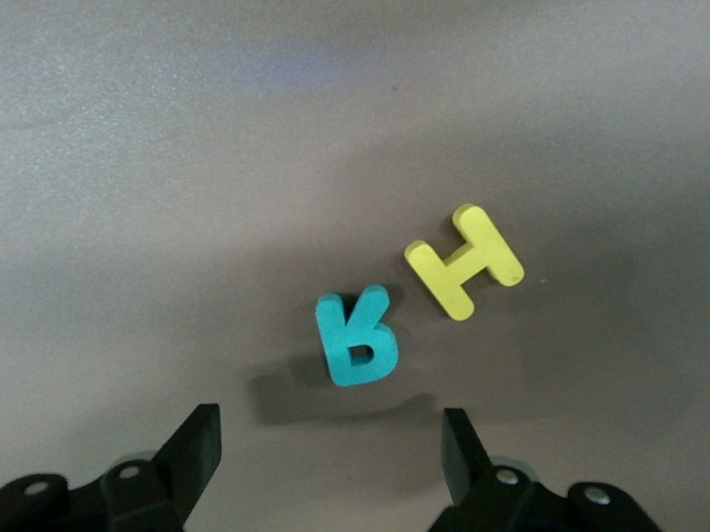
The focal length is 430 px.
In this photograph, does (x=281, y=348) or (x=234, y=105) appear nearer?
(x=234, y=105)

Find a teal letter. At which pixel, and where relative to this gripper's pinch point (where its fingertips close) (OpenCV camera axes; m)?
[356,338], offset (0.010, -0.039, -0.015)

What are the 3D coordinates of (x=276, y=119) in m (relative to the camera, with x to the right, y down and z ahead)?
(-0.026, -0.048, 0.135)

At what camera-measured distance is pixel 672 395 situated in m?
0.167

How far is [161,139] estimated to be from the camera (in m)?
0.136

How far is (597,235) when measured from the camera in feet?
0.486

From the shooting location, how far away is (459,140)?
13.8cm

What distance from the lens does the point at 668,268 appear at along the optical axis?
152 millimetres

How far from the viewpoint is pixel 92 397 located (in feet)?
0.533

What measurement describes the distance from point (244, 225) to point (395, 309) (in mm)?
60

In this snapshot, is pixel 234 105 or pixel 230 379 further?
pixel 230 379

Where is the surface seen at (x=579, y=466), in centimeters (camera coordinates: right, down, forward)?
(9.2, 8.1, 17.7)

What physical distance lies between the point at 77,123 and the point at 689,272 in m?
0.213

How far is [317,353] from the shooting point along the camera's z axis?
15.9 centimetres

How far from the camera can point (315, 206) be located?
14.3 centimetres

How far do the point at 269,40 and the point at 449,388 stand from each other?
0.442ft

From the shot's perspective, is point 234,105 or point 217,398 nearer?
point 234,105

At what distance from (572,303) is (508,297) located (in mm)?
24
